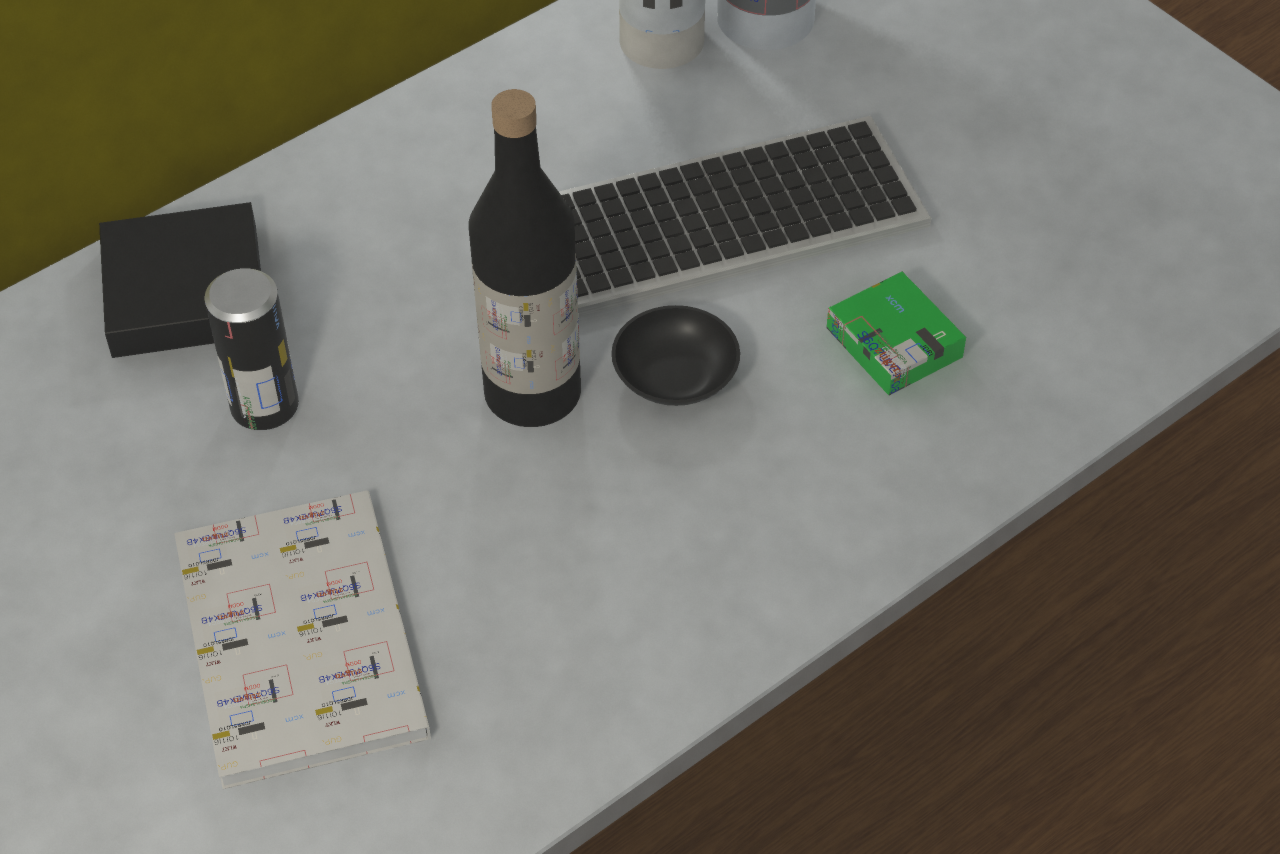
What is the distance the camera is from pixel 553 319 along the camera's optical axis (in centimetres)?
162.6

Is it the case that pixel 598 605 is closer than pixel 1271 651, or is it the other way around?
pixel 598 605

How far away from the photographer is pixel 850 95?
194.6 centimetres

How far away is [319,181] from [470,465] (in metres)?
0.337

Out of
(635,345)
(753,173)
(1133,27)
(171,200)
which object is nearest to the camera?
(635,345)

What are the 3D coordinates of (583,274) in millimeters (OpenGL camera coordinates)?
(-46, 123, -1794)

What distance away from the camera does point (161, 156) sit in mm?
2206

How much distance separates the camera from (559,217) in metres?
1.571

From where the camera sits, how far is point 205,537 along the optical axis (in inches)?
64.11

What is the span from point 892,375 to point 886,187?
0.212m

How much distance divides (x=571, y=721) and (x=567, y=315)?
0.301 metres

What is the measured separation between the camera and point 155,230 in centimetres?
180.5

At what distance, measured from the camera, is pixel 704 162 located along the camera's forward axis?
6.136ft

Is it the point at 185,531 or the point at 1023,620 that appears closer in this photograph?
the point at 185,531

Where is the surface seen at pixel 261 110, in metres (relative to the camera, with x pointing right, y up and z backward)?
(-0.384, 0.321, -2.256)

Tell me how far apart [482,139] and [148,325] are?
1.138 feet

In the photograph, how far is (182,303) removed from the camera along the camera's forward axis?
1.755 meters
